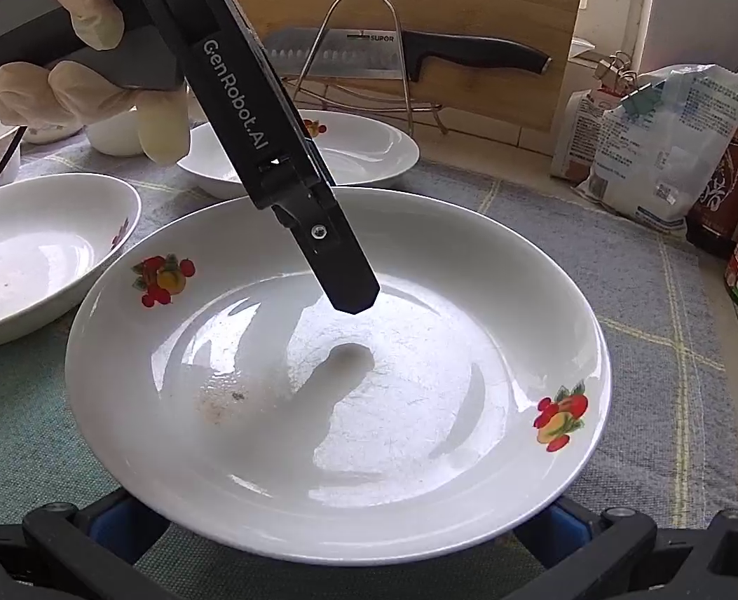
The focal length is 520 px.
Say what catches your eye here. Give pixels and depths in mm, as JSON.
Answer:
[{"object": "plate", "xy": [397, 407], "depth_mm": 163}, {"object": "deep bowl", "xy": [4, 267], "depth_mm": 267}]

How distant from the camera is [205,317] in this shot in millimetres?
189

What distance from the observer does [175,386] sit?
0.161 metres

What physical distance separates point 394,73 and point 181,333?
0.356m

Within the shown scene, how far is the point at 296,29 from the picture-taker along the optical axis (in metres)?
0.470

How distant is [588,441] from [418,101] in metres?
0.402

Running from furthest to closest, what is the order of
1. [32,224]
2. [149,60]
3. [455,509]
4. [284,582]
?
1. [32,224]
2. [149,60]
3. [284,582]
4. [455,509]

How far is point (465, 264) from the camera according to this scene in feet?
0.677

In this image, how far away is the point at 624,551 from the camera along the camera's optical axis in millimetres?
69

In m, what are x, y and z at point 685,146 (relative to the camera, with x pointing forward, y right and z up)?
(0.352, 0.253, 0.128)

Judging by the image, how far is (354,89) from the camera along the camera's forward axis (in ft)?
1.579

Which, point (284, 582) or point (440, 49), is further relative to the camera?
point (440, 49)

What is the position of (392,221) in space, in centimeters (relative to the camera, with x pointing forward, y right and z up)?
(21.9, 1.0, 3.3)

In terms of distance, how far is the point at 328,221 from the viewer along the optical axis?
0.150m

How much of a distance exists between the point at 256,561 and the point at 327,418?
5.3cm

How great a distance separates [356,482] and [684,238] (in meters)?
0.375

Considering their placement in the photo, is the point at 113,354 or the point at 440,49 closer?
the point at 113,354

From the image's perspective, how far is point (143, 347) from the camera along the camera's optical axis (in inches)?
6.47
